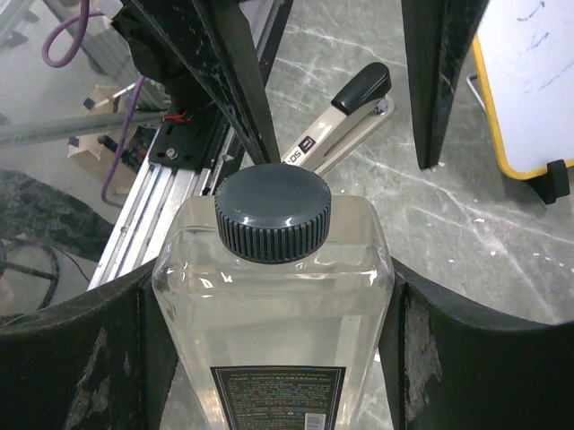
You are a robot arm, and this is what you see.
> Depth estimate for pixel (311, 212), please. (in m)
About 0.097 m from the camera.
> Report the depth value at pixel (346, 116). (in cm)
About 33.8 cm.
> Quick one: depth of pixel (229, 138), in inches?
Its depth is about 16.6 in.
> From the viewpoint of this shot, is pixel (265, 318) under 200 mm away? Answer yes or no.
Yes.
